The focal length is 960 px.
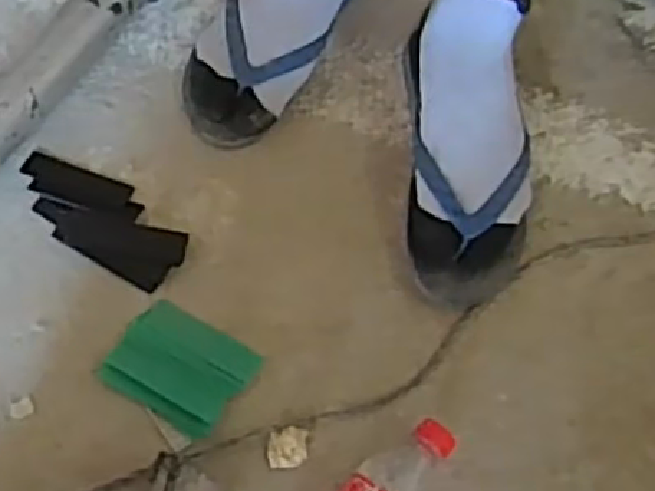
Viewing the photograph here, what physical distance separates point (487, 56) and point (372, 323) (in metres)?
0.23

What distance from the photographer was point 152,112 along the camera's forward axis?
2.797ft

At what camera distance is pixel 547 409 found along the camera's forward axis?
77.8 centimetres

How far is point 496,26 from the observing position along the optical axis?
767mm

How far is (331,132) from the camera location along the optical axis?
85.5 centimetres

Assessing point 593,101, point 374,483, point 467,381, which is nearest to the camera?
point 374,483

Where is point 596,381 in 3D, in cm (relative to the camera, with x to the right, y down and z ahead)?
(21.2, 10.7, 78.4)

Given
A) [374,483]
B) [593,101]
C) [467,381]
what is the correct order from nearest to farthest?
1. [374,483]
2. [467,381]
3. [593,101]

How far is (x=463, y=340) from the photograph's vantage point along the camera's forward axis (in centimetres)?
79.3

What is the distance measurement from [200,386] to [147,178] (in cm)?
19.3

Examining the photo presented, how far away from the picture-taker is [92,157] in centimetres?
83.3

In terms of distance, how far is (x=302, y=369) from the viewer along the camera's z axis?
777 millimetres

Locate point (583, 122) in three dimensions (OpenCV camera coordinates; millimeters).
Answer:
(226, -109, 872)

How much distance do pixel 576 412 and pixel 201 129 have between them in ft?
1.28

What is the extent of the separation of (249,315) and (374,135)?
0.20 metres

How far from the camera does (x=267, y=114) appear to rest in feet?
2.73

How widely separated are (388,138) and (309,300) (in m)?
0.17

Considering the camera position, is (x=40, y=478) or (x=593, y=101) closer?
(x=40, y=478)

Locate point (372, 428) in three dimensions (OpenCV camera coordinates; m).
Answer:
(0.035, 0.143, 0.761)

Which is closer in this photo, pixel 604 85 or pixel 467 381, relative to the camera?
pixel 467 381

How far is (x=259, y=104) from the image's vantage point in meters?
0.83

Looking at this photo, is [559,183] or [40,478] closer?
[40,478]

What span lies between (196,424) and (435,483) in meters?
0.19
